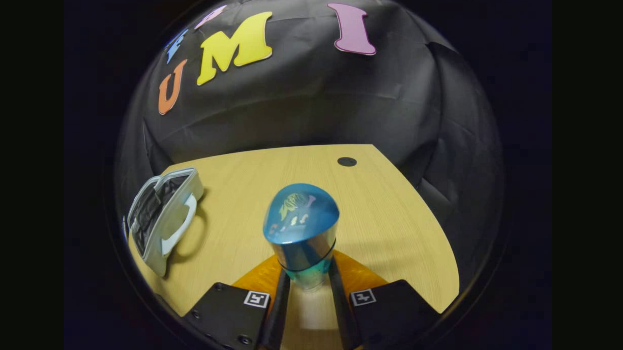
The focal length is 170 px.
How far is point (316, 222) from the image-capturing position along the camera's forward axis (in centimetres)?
7.4

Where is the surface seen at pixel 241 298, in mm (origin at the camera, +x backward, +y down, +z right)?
(-60, 74, -37)

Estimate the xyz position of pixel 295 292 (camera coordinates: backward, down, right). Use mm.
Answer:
(-159, 163, -18)

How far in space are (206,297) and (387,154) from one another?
2.676ft

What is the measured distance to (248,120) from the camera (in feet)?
2.04

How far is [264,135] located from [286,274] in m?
0.66

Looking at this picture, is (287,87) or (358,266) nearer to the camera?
(358,266)

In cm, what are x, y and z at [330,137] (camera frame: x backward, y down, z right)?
(-68.3, -17.7, 8.1)

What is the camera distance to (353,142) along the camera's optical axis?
2.281 feet

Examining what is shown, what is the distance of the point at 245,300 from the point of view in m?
0.06

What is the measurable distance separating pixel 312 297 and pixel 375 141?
27.43 inches

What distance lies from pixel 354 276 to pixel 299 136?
0.65m

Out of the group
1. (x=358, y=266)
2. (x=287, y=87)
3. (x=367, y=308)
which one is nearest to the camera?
(x=367, y=308)

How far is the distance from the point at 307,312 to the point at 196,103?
0.85m

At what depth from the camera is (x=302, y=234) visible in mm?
69

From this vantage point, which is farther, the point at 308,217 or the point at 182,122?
the point at 182,122

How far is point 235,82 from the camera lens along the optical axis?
51.8 cm

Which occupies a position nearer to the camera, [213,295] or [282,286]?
[213,295]

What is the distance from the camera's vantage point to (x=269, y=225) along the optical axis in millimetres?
77

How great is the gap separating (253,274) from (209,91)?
749mm

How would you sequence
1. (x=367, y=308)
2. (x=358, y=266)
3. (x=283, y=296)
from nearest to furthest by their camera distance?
1. (x=367, y=308)
2. (x=283, y=296)
3. (x=358, y=266)

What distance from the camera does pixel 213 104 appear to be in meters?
0.56

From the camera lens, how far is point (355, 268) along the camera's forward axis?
10.2 cm
